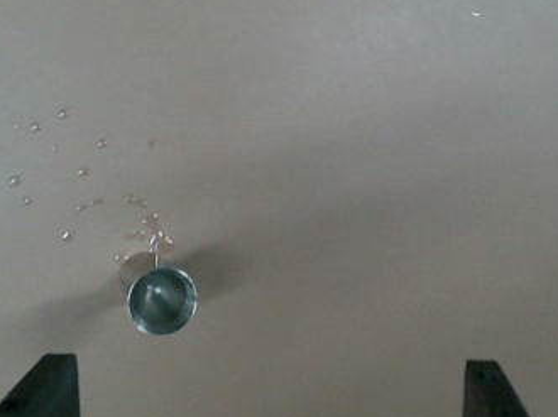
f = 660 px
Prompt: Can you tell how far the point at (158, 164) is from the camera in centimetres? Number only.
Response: 57.4

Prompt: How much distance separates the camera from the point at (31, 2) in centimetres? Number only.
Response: 53.4

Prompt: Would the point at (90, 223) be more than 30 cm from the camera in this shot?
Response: Yes

